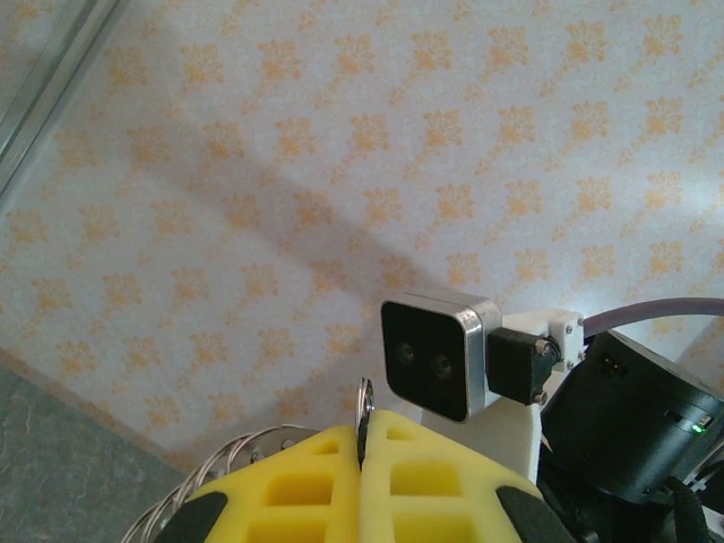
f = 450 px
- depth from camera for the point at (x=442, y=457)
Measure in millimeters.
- 71 mm
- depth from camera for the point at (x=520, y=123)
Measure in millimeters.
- 572 mm
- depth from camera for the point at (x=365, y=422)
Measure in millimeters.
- 86 mm
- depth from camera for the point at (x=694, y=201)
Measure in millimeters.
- 601 mm
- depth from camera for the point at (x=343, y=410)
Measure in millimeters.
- 657 mm
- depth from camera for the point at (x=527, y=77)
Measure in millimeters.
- 558 mm
